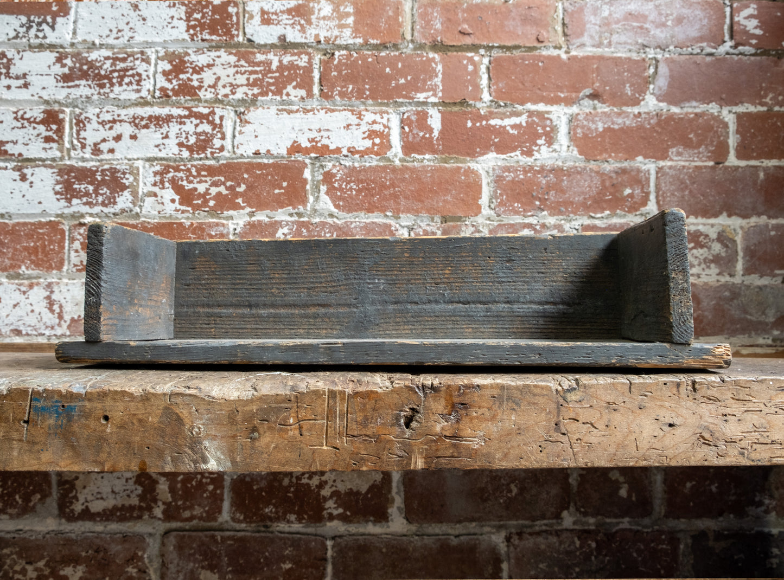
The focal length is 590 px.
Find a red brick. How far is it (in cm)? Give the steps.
Location: (140, 497)
Edge pixels: (57, 497), (222, 497)
Size in the image = 222 - 57 = 165 px
Real size ~ 22.2 cm
Depth = focal length * real size / size in the image = 590 * 22.2 / 165 = 79.4 cm
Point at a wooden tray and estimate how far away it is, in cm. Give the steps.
Location: (395, 298)
Edge pixels: (84, 298), (687, 298)
Size in the image = 687 - 84 = 603 px
Real size ~ 63.7 cm
Depth = focal length * real size / size in the image = 590 * 63.7 / 603 = 62.3 cm
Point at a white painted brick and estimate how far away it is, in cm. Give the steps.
Location: (311, 131)
Edge pixels: (237, 131), (388, 131)
Size in the image = 388 - 237 = 151 px
Real size ~ 20.1 cm
Depth = focal length * real size / size in the image = 590 * 20.1 / 151 = 78.5 cm
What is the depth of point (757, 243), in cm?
77.4
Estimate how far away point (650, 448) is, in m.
0.47
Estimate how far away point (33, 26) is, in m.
0.80
